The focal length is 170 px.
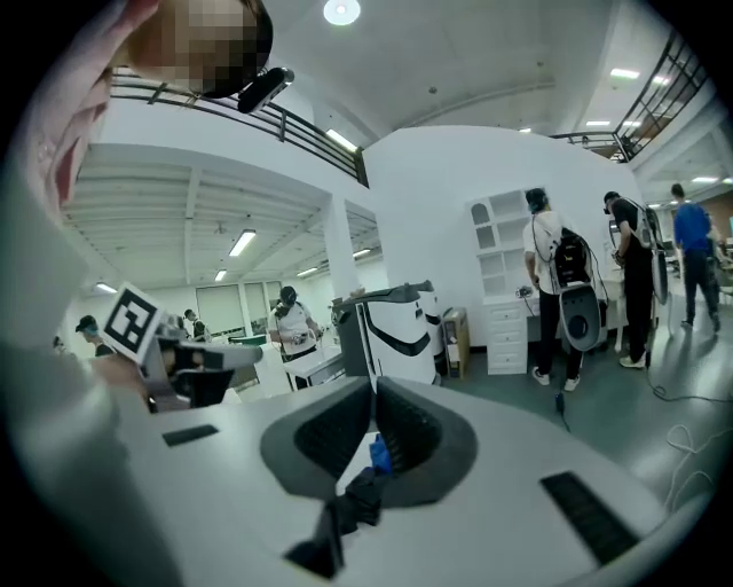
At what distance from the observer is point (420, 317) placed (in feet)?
4.344

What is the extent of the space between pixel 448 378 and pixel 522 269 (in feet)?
4.673

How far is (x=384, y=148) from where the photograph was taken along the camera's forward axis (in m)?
2.508

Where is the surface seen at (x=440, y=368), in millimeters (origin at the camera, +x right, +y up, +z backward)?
(772, -836, -1734)

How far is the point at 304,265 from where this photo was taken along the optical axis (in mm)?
5638

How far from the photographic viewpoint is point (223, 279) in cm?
483.2

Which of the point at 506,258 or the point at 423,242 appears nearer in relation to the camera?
the point at 506,258

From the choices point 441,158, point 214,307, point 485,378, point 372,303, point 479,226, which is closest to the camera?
point 372,303

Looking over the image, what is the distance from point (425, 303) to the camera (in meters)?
1.739

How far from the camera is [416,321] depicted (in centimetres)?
124.6

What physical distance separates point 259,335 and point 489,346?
6.621 meters

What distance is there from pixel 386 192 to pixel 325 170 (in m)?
1.052

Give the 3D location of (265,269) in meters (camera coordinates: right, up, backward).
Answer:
(-3.566, 0.759, -5.354)

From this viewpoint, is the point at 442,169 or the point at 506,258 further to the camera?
the point at 442,169

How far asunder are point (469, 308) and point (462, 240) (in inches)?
34.84

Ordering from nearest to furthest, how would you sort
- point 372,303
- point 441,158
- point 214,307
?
1. point 372,303
2. point 441,158
3. point 214,307

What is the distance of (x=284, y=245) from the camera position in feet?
11.408

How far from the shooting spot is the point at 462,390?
1393mm

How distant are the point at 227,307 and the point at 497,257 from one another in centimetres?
714.9

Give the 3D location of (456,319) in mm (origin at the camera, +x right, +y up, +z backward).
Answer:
(841, -263, -1573)

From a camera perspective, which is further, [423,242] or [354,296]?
[423,242]

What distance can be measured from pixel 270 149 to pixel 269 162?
19.6 cm

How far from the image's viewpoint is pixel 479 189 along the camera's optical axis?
5.892ft
